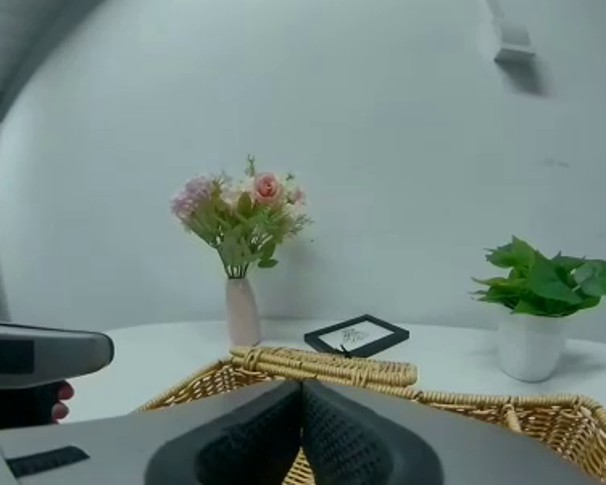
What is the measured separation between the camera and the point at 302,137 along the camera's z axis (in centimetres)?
52.1

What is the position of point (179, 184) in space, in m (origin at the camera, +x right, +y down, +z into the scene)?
(-0.332, -0.160, 0.613)

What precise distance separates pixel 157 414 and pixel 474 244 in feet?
1.82

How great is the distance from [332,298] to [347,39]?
1.971 ft

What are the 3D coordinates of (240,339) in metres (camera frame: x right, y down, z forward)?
(-0.114, 0.176, 0.418)

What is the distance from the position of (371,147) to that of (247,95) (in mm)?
328

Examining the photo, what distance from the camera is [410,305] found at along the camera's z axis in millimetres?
483

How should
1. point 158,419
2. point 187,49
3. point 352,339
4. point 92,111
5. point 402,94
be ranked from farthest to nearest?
point 92,111 > point 187,49 > point 402,94 > point 352,339 > point 158,419

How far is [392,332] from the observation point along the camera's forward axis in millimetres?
419

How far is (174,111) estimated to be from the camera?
60.7 centimetres

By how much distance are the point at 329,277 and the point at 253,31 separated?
0.67 m

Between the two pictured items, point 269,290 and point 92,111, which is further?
point 92,111

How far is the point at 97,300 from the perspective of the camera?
760 mm

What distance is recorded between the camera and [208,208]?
0.37 m

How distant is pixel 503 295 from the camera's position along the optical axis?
0.26 metres

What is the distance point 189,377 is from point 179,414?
14.1 centimetres

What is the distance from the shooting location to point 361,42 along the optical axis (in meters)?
0.47

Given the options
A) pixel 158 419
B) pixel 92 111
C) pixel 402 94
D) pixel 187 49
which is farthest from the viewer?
pixel 92 111

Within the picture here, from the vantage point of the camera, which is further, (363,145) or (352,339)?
(363,145)

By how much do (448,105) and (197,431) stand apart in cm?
61.3

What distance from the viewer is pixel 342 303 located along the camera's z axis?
1.706 feet

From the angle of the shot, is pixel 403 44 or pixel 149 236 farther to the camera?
pixel 149 236

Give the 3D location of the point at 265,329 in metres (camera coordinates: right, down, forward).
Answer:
(-0.082, 0.188, 0.503)
